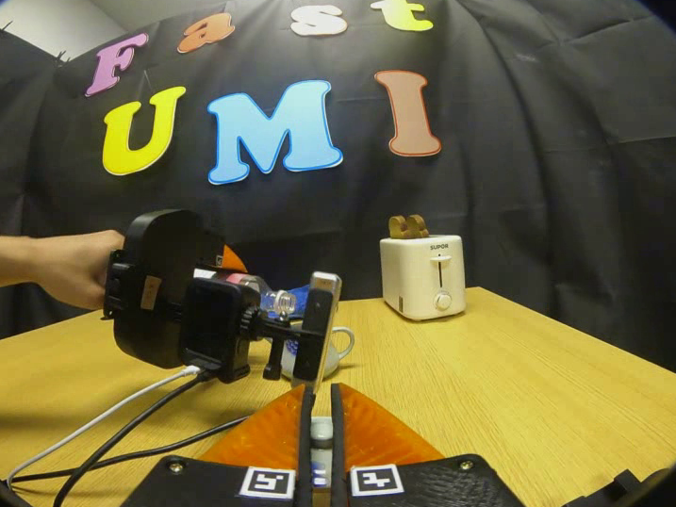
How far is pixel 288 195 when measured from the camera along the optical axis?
0.73 m

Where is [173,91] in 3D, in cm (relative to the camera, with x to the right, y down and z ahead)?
(-49.5, -57.3, 70.5)

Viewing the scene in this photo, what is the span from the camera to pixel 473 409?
0.733 ft

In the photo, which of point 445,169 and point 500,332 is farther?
point 445,169

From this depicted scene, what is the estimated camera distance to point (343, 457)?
3.08 inches

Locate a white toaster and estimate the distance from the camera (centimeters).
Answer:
(423,275), 50.6 centimeters

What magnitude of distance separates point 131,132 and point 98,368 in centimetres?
78.2

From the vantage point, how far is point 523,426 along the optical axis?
0.576 ft

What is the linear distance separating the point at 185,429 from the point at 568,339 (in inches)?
18.94

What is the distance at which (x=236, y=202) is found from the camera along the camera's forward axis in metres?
0.73

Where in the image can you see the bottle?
(272,299)

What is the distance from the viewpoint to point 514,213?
679 millimetres

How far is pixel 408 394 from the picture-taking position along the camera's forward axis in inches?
10.88

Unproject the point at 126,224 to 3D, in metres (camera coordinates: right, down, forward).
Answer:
(-0.614, -0.098, 0.722)

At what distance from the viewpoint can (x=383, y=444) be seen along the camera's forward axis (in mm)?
86

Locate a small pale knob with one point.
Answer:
(322, 432)

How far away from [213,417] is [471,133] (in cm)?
89.8

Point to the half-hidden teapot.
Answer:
(340,346)

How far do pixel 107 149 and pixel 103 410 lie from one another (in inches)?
34.81

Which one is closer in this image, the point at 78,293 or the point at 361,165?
the point at 78,293

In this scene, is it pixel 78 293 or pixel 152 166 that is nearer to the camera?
pixel 78 293
